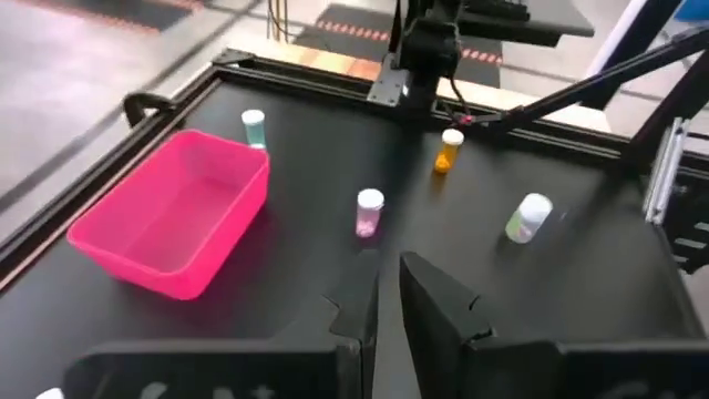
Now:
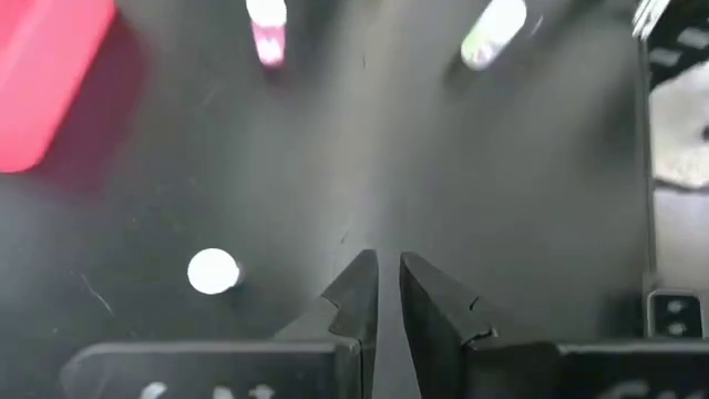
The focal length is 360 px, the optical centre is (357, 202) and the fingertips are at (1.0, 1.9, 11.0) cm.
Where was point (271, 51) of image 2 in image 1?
[366, 227]
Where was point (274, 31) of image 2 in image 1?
[371, 213]
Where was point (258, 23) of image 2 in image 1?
[363, 206]
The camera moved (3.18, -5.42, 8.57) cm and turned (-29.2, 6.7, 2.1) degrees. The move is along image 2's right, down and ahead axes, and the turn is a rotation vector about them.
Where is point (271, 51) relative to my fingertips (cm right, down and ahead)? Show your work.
Same point in image 1: (366, 227)
Lens distortion: small
Without the rotation = (366, 227) rotated by (29.2, -6.7, -2.1) degrees = (319, 32)
Parallax in x = 319 − 271 = 48 px
Pixels from centre = 319 − 357 = -38 px
Depth = (focal length × move right − pixels from centre × move ahead) ÷ parallax = (360 × 3.18 − (-38) × 8.57) ÷ 48 = (1144.8 − (-325.66)) ÷ 48 = 1470.46 ÷ 48 = 30.6 cm
Right of the camera = (x − centre x) × depth ÷ focal length = (271 − 357) × 30.6 ÷ 360 = -7.3 cm
Down from the camera = (y − centre y) × depth ÷ focal length = (51 − 202) × 30.6 ÷ 360 = -12.8 cm
From the fingertips = (right, down, depth) − fingertips = (-7.3, -12.8, 30.6) − (1.0, 1.9, 11.0) = (-8.3, -14.7, 19.6) cm
Is that point where the fingertips would close? no
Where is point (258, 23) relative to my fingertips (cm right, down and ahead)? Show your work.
Same point in image 1: (363, 206)
Lens distortion: small
Without the rotation = (363, 206) rotated by (29.2, -6.7, -2.1) degrees = (314, 6)
Parallax in x = 314 − 258 = 56 px
Pixels from centre = 314 − 357 = -43 px
Depth = (focal length × move right − pixels from centre × move ahead) ÷ parallax = (360 × 3.18 − (-43) × 8.57) ÷ 56 = (1144.8 − (-368.51)) ÷ 56 = 1513.31 ÷ 56 = 27.0 cm
Right of the camera = (x − centre x) × depth ÷ focal length = (258 − 357) × 27.0 ÷ 360 = -7.4 cm
Down from the camera = (y − centre y) × depth ÷ focal length = (23 − 202) × 27.0 ÷ 360 = -13.4 cm
From the fingertips = (right, down, depth) − fingertips = (-7.4, -13.4, 27.0) − (1.0, 1.9, 11.0) = (-8.4, -15.3, 16.0) cm
Is that point where the fingertips would close? no
